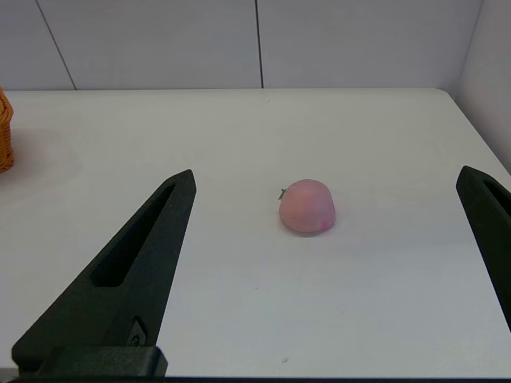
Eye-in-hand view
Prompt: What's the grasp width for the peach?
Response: 6 cm

